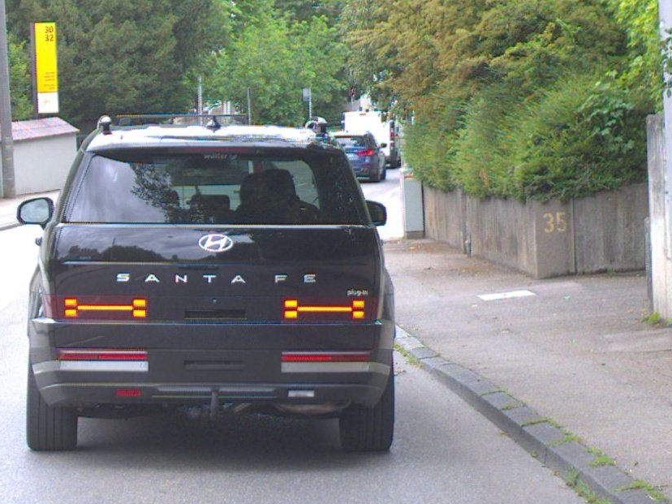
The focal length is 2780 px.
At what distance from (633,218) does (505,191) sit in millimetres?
3580

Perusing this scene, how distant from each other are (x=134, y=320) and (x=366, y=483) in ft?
5.57

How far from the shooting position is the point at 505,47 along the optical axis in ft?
103

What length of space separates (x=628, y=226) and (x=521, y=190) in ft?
6.85

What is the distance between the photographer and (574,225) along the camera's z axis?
94.6 ft

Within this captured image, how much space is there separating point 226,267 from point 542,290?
1745 centimetres

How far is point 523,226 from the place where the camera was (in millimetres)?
32200

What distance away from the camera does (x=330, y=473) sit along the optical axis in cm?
1460

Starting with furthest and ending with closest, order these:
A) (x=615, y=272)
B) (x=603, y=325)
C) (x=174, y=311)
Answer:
1. (x=615, y=272)
2. (x=603, y=325)
3. (x=174, y=311)

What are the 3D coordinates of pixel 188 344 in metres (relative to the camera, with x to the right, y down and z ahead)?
(-0.70, 0.43, 13.14)

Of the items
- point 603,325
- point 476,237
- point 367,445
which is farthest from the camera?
point 476,237

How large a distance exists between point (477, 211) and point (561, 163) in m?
9.53

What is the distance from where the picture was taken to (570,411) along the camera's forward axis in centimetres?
1671

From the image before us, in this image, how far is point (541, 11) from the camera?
104 feet

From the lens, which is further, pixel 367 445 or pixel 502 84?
pixel 502 84

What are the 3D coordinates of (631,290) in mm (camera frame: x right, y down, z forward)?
(3031, 388, 28706)

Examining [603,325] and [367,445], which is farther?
[603,325]

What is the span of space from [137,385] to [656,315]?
12.6 metres

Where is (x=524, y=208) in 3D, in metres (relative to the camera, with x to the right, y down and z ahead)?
(2.13, -0.48, 31.41)

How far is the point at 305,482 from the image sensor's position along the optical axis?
1343 centimetres

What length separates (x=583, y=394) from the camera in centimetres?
1797

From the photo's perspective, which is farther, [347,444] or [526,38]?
[526,38]

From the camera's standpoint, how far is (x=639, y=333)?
23.3 metres
